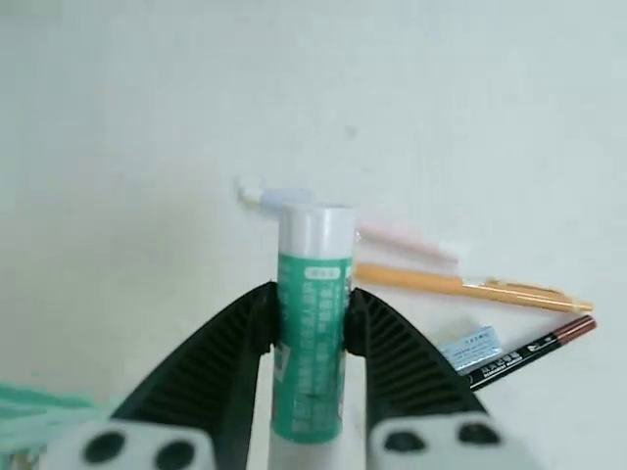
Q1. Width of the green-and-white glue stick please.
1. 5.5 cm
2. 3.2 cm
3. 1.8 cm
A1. 3

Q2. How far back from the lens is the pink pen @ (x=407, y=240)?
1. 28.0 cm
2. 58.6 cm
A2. 1

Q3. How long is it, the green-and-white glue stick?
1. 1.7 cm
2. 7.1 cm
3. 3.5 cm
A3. 2

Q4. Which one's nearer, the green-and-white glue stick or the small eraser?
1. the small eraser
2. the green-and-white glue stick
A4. 2

